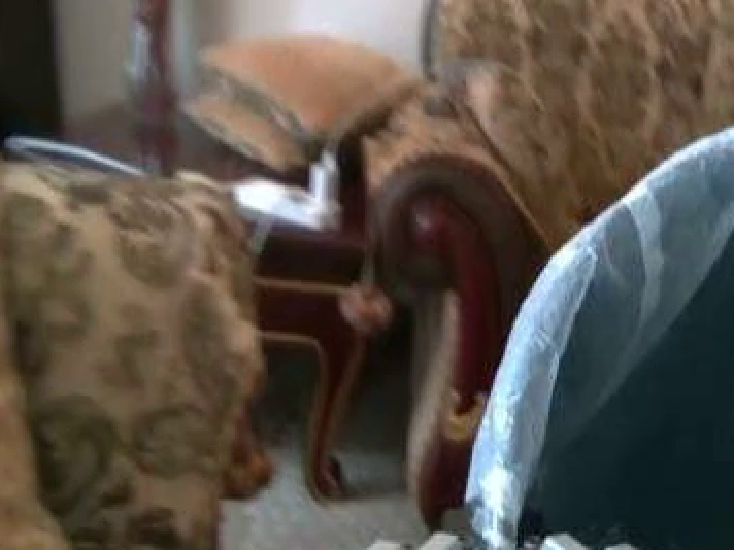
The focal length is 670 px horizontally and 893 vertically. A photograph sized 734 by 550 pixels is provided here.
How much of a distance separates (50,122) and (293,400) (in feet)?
3.682

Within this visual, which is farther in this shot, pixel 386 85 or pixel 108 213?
pixel 386 85

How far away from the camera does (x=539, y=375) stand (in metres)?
0.177

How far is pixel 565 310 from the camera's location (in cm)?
18.4

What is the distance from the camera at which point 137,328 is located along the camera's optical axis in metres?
0.774

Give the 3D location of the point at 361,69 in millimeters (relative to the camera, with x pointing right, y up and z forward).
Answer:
(-5, 397, 1749)

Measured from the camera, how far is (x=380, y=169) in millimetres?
1304

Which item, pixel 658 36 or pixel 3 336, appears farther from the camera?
pixel 658 36

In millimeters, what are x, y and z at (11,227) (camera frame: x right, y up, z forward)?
(-391, 39, 808)

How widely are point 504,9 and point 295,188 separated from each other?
660 millimetres

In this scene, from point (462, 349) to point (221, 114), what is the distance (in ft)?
2.637

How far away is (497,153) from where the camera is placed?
136.9 centimetres

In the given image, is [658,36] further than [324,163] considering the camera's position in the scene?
Yes

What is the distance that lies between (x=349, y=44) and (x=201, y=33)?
0.505 m

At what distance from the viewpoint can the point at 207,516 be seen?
30.09 inches

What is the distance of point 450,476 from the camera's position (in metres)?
1.311

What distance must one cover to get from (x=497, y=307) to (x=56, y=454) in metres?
0.796

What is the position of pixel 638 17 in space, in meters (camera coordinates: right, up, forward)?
(0.730, 0.522, 1.732)

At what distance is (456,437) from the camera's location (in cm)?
130.5

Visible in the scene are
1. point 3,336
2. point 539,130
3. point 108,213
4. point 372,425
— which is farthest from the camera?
point 372,425

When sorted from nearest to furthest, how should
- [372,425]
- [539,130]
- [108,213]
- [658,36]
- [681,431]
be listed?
[681,431] < [108,213] < [539,130] < [372,425] < [658,36]

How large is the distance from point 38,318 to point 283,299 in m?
0.659

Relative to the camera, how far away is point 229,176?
1.575 metres
